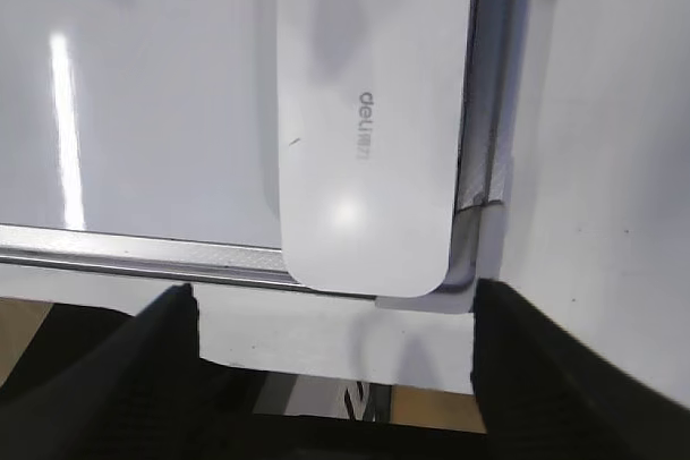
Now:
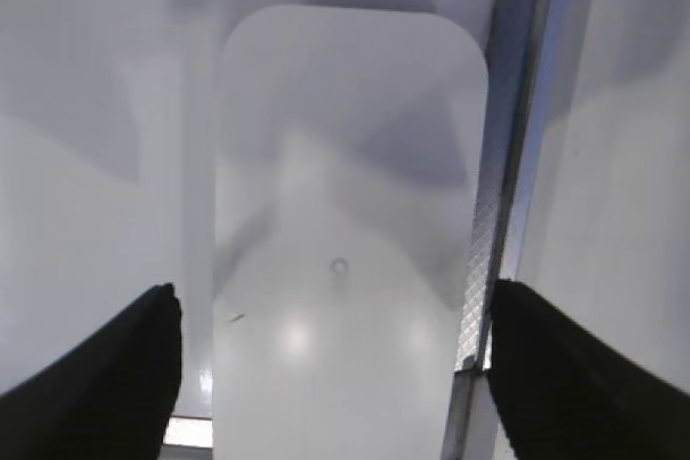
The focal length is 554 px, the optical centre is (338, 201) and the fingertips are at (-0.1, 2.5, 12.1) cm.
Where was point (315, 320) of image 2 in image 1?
[352, 144]
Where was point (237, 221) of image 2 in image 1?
[291, 65]
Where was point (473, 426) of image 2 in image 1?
[480, 249]
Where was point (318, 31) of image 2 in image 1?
out of view
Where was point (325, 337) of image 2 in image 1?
[360, 159]
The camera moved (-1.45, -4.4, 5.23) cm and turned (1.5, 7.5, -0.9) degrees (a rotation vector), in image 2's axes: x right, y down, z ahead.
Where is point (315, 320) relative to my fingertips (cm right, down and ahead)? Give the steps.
Same point in image 1: (352, 144)
Lens distortion: small
Without the rotation = (352, 144) rotated by (-1.5, -7.5, 0.9) degrees = (280, 158)
Shift in y = 158 − 320 = -162 px
Pixels from centre = 158 − 201 = -43 px
Depth = (focal length × move down − pixels from centre × move ahead) / shift = (554 × (-4.4) − (-43) × 5.23) / (-162) = (-2437.6 − (-224.89)) / (-162) = -2212.71 / (-162) = 13.7 cm
Right of the camera = (x − centre x) × depth / focal length = (315 − 338) × 13.7 / 554 = -0.6 cm
Down from the camera = (y − centre y) × depth / focal length = (320 − 201) × 13.7 / 554 = 2.9 cm
Offset = (right, down, depth) − fingertips = (-0.6, 2.9, 13.7) − (-0.1, 2.5, 12.1) = (-0.5, 0.4, 1.6) cm
Between the fingers? maybe
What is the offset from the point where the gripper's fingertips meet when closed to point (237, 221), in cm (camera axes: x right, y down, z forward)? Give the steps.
Same point in image 1: (291, 65)
Lens distortion: small
Without the rotation = (291, 65) rotated by (-1.5, -7.5, 0.9) degrees = (219, 76)
Shift in y = 76 − 221 = -145 px
Pixels from centre = 76 − 201 = -125 px
Depth = (focal length × move down − pixels from centre × move ahead) / shift = (554 × (-4.4) − (-125) × 5.23) / (-145) = (-2437.6 − (-653.75)) / (-145) = -1783.85 / (-145) = 12.3 cm
Right of the camera = (x − centre x) × depth / focal length = (237 − 338) × 12.3 / 554 = -2.2 cm
Down from the camera = (y − centre y) × depth / focal length = (221 − 201) × 12.3 / 554 = 0.4 cm
Offset = (right, down, depth) − fingertips = (-2.2, 0.4, 12.3) − (-0.1, 2.5, 12.1) = (-2.1, -2.1, 0.2) cm
Between the fingers? no
